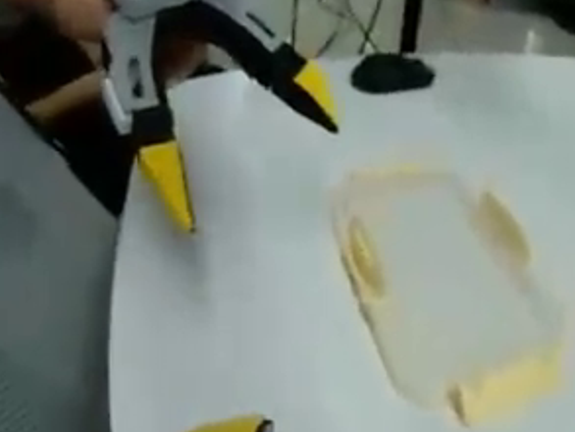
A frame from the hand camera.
Camera distance of the stand near [393, 75] (metres)? -> Approx. 0.448m.
Give me the range from the camera to the spot at [128, 364]. Measure in metres. -> Approx. 0.221m.
How far is the spot at [434, 120] located from the stand near [393, 75] (metres)? -> Approx. 0.088m.
How far back from the lens is the spot at [389, 162] (metres)? -> Approx. 0.345m.
From the camera, how far is the spot at [299, 226] (metres)? -> Approx. 0.293m.
The spot at [434, 120] is how far from the camera (metres)? -> Approx. 0.397m.
